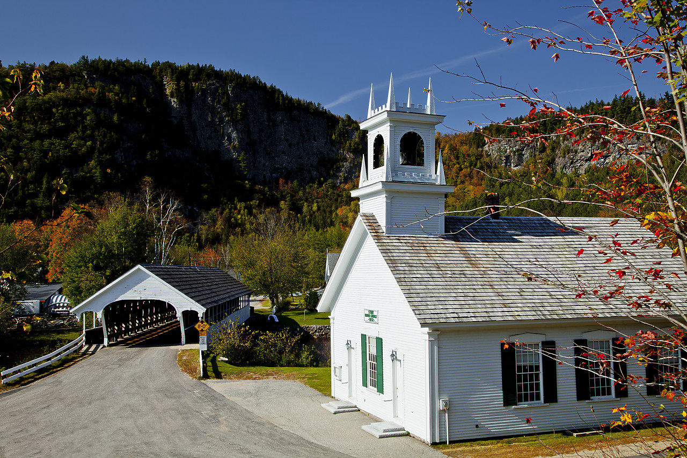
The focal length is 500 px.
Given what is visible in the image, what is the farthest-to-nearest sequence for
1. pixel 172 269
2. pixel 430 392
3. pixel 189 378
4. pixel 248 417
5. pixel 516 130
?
1. pixel 172 269
2. pixel 189 378
3. pixel 248 417
4. pixel 430 392
5. pixel 516 130

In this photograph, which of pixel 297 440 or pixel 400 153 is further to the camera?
pixel 400 153

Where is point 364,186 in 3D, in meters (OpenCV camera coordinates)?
(0.70, -1.43, 16.94)

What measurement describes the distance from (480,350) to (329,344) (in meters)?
25.3

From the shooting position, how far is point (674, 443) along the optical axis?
400 inches

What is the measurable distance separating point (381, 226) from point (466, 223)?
10.7 ft

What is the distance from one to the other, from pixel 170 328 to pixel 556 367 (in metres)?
29.6

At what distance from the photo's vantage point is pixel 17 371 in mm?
21500

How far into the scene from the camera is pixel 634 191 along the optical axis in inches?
207

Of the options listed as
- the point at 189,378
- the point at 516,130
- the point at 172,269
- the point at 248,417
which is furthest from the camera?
the point at 172,269

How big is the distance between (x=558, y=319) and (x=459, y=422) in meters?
3.75

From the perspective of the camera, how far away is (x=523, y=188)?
5.82 metres

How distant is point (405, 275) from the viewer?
13.8 meters

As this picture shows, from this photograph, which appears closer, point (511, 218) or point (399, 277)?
point (399, 277)

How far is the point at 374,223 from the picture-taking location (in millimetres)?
15836

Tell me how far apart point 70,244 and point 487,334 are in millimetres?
50172

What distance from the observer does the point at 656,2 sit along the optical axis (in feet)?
14.5

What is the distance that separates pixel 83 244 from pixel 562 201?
136 ft

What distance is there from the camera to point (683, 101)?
5.12m

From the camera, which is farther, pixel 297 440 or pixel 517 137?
pixel 297 440

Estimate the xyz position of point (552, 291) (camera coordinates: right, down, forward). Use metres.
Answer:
(5.93, 1.78, 14.20)

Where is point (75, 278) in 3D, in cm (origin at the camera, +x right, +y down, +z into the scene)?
(-2023, 377, 3778)

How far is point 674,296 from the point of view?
14.6 m
